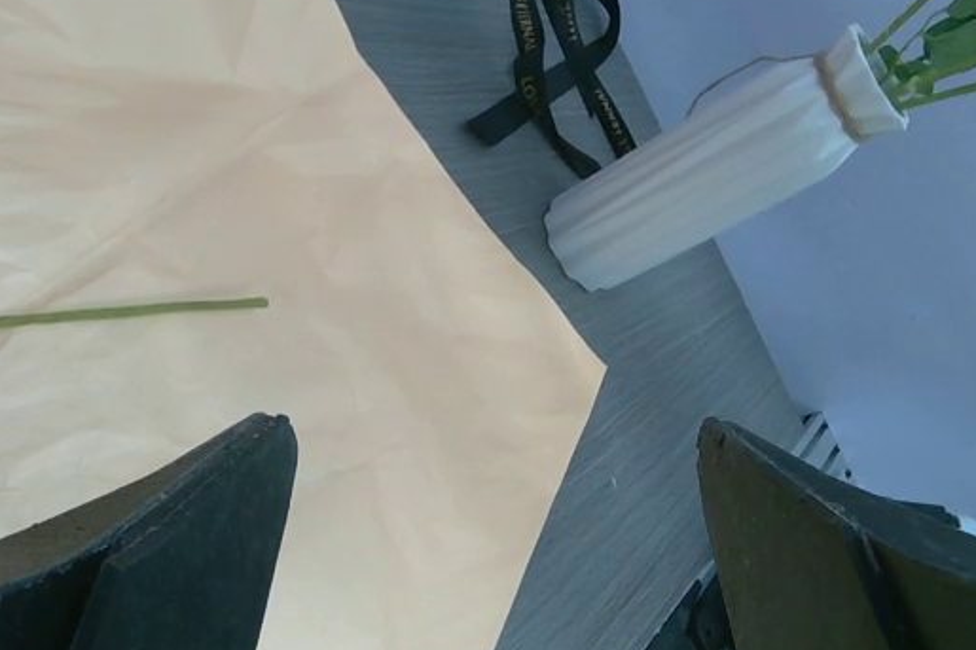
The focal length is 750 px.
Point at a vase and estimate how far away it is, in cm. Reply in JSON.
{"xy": [772, 137], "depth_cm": 44.6}
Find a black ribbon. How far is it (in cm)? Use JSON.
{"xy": [537, 88], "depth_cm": 59.4}
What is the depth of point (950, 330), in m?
0.73
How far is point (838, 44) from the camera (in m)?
0.43
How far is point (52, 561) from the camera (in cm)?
7.4
